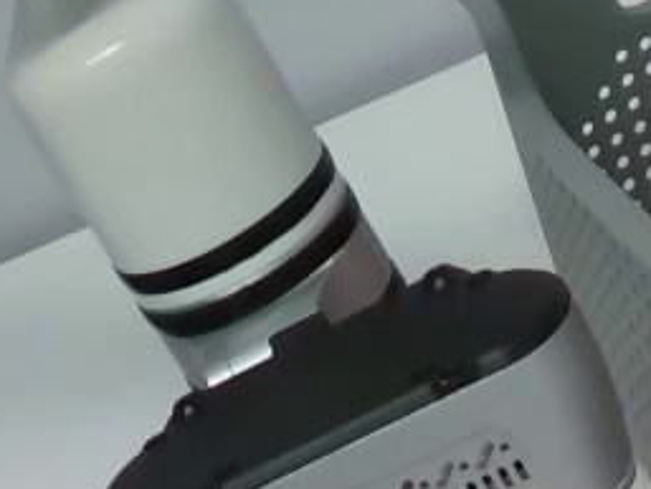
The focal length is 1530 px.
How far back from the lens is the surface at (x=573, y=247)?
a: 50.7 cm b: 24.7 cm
a
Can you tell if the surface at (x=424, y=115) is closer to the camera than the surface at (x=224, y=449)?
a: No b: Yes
a
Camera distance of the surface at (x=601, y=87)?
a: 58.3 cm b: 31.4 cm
a
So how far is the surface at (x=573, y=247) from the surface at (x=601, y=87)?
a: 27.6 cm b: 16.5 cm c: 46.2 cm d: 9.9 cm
d
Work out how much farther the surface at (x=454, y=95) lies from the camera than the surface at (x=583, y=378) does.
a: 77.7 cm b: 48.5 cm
b
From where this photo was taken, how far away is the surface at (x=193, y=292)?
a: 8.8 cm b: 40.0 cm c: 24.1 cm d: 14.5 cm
b
